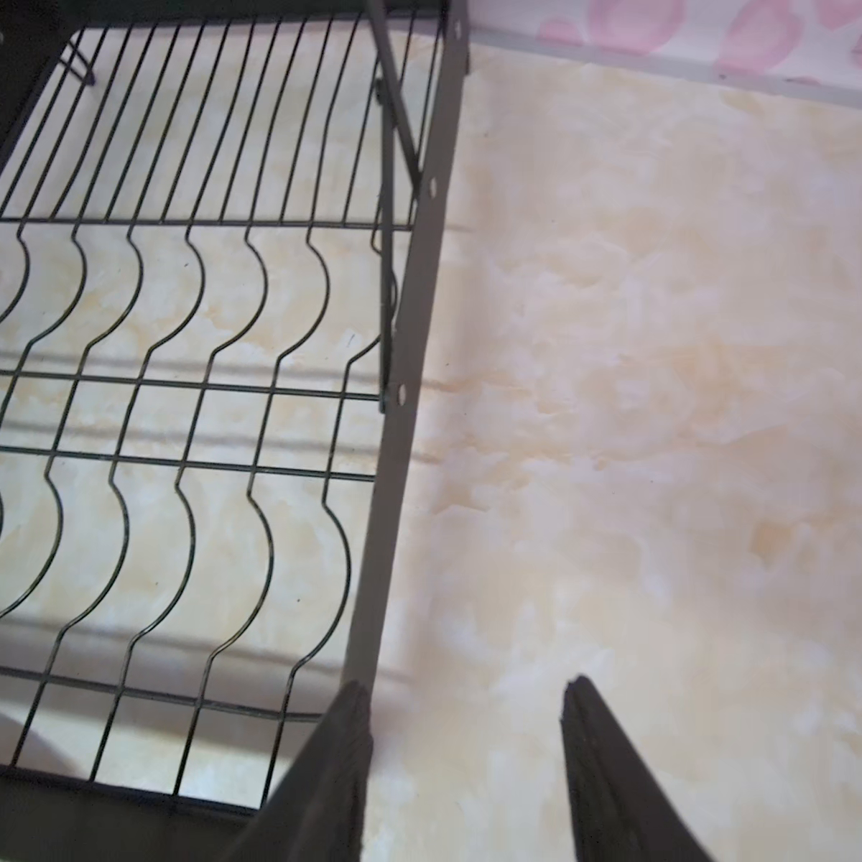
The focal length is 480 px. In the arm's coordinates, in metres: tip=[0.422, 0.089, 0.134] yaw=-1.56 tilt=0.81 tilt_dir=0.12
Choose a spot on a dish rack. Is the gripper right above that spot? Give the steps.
Dish rack: pixel (85, 554)
Going straight down, the gripper lands at: (488, 657)
Error right in the image ≈ -0.197 m
Error up in the image ≈ 0.042 m
Image right, in the arm's axes = (cos(yaw), sin(yaw)) = (cos(-1.56), sin(-1.56)) = (0.011, -1.000)
Image up, in the arm's axes = (-sin(yaw), cos(yaw)) = (1.000, 0.011)
Move = error right × image right + error up × image up = -0.197 × (0.011, -1.000) + 0.042 × (1.000, 0.011) = (0.040, 0.197) m
Target = tip + move = (0.422, 0.089) + (0.040, 0.197) = (0.462, 0.286) m
Distance to move = √(0.040² + 0.197²) = 0.201 m
Lined up (within 0.02 m)? 0.201 ≥ 0.02, so no
